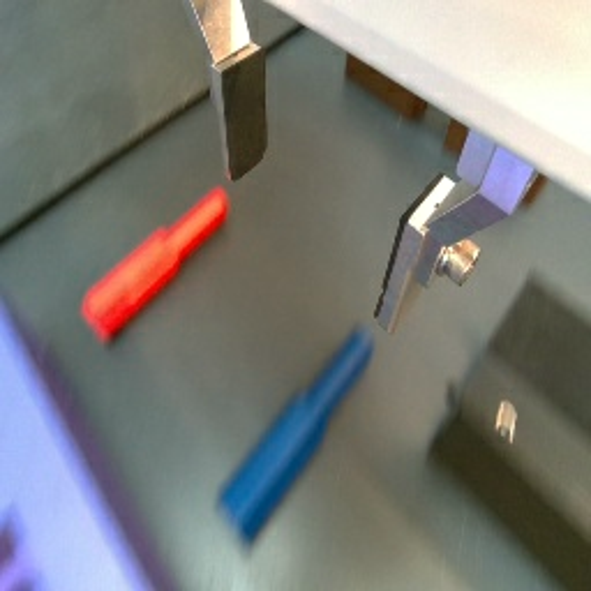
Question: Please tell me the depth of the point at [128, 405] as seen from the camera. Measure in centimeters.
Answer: 20.0

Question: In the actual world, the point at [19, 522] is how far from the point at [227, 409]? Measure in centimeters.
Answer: 9.6

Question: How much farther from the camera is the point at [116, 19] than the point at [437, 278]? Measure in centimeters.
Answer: 4.2

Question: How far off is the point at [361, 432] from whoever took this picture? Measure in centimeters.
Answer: 19.2

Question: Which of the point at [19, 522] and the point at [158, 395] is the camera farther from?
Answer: point at [158, 395]

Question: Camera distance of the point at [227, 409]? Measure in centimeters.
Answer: 19.8

